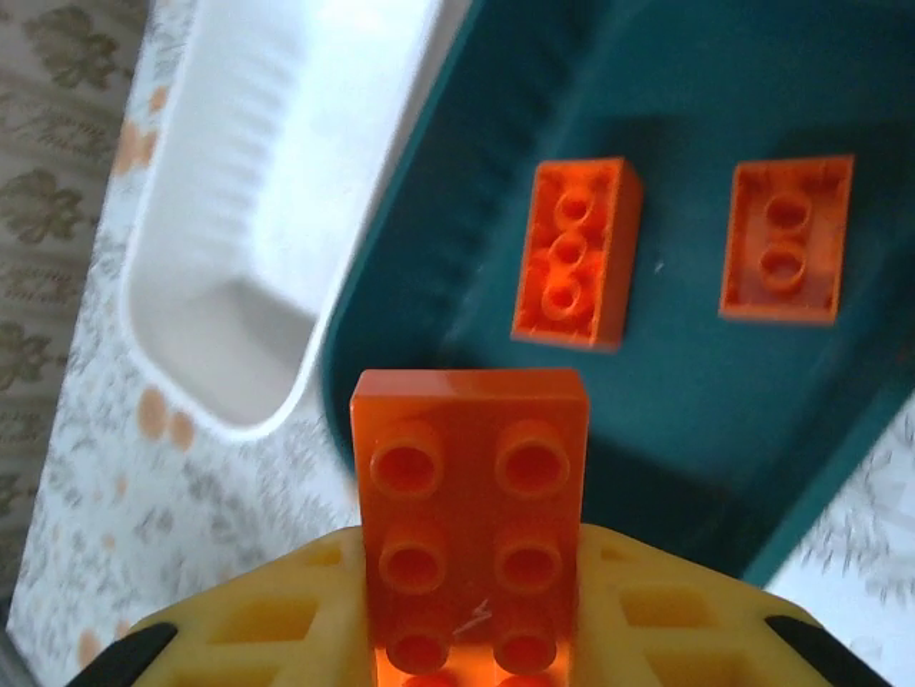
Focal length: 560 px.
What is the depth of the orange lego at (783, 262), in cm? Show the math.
True span ≈ 5.0 cm
Edge pixels: (777, 321), (794, 159)
Apparent span = sqrt((794 - 777)^2 + (321 - 159)^2) = 163 px
Depth = focal length * true span / apparent span = 560 * 5.0 / 163 = 17.2 cm
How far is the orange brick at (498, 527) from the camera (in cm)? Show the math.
True span ≈ 3.0 cm
Edge pixels: (363, 529), (577, 526)
Apparent span = sqrt((577 - 363)^2 + (529 - 526)^2) = 214 px
Depth = focal length * true span / apparent span = 560 * 3.0 / 214 = 7.9 cm
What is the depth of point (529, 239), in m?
0.207
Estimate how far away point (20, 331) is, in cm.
51.3
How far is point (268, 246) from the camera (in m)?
0.339
